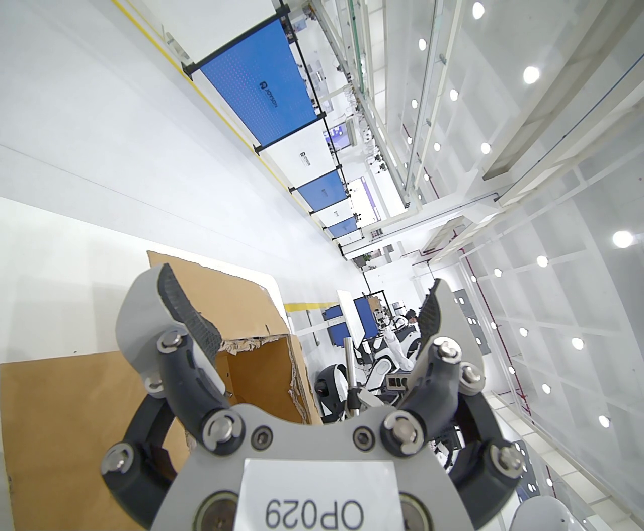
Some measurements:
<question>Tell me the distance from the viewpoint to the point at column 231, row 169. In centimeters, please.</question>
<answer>255.6 centimeters</answer>
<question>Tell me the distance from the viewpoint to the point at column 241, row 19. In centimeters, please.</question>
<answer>201.7 centimeters</answer>
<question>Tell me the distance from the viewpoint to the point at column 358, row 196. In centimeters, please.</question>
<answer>742.5 centimeters</answer>
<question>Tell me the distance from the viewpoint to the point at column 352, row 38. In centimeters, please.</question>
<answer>652.2 centimeters</answer>
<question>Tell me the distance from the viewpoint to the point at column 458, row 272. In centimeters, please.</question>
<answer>770.8 centimeters</answer>
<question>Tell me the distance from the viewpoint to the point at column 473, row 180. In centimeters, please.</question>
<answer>496.2 centimeters</answer>
